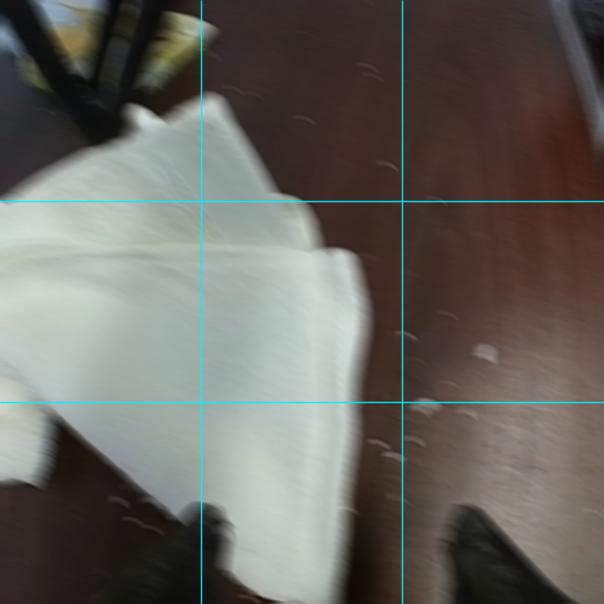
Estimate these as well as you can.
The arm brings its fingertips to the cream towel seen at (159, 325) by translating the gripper 5.9 centimetres left, 1.9 centimetres up and 6.3 centimetres forward.
